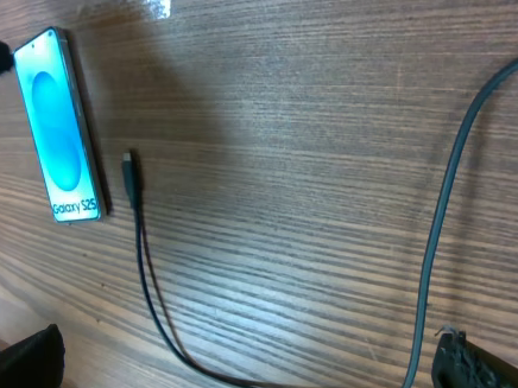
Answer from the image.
The sideways correction needed to align the end effector with the phone near (43, 56) is 6.2 in to the left.
The phone near (43, 56) lies ahead of the gripper tips, along the gripper axis, by 9.3 in.
